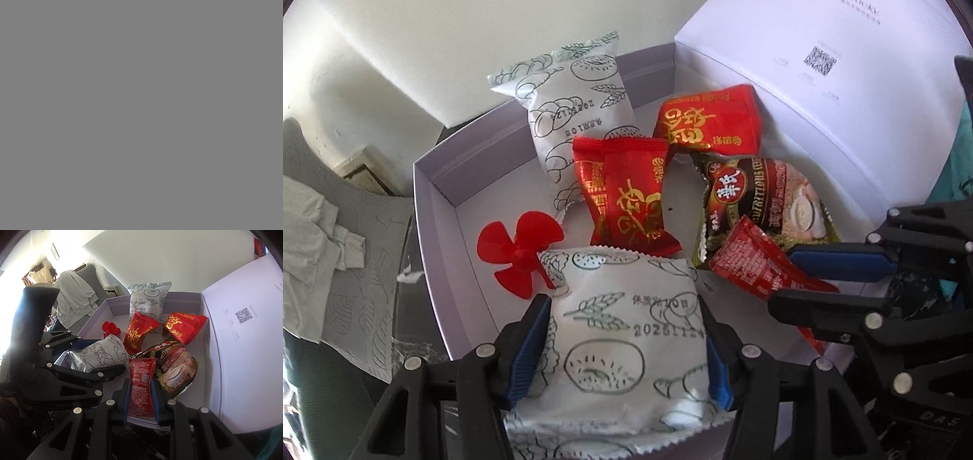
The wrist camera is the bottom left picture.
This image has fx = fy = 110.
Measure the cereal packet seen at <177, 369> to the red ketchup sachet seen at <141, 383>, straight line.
~4 cm
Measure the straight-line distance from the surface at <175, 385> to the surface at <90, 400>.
~9 cm
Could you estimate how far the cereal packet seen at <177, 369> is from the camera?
~11 cm
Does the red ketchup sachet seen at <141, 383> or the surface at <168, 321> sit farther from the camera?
the surface at <168, 321>
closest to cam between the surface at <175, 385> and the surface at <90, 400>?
the surface at <90, 400>
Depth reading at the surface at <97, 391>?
~9 cm
